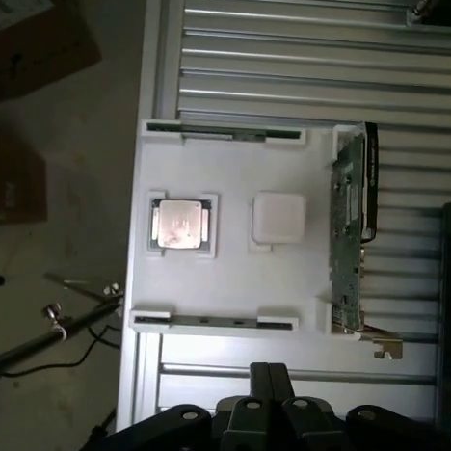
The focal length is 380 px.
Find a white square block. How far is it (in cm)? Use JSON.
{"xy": [278, 218], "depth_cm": 20.6}
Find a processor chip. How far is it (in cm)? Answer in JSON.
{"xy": [181, 225], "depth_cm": 33.4}
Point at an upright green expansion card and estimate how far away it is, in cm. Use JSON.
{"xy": [352, 227], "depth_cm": 28.9}
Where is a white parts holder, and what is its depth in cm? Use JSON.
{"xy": [231, 276], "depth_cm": 34.4}
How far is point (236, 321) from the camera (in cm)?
33.3
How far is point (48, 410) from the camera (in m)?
1.172
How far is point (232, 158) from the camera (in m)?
0.350
